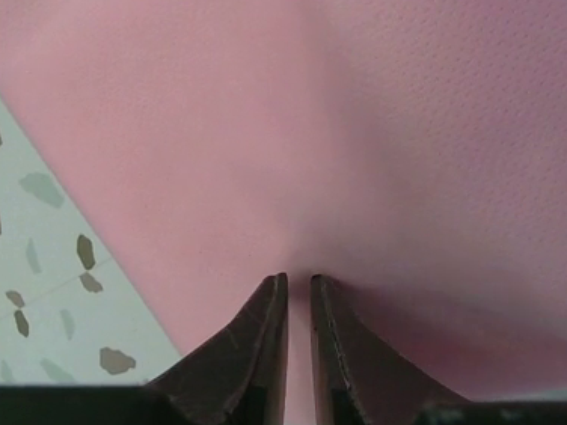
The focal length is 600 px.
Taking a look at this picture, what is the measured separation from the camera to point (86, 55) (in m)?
0.15

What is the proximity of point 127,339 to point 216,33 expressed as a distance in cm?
12.4

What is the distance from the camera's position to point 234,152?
0.14 metres

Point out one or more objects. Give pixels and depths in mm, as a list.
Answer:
- pink t-shirt (442, 42): 107 mm

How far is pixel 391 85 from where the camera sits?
11.4 cm

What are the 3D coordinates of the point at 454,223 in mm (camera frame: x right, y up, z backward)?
(35, -2, -122)

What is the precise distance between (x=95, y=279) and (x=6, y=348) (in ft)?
0.29

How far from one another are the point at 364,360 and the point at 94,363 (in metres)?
0.17

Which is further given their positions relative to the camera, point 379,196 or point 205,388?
point 379,196

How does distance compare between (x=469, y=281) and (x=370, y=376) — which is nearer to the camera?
(x=370, y=376)

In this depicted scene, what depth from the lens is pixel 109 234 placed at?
0.18 meters

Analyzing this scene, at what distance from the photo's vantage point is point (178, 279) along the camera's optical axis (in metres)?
0.17

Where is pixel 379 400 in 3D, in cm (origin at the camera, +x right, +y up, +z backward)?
(1.2, -2.4, -7.4)

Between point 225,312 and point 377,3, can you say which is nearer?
point 377,3

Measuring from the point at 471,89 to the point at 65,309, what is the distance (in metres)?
0.17

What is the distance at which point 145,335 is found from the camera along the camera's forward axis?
0.21 metres

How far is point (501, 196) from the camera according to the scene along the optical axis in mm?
116

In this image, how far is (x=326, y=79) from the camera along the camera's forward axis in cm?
12.1
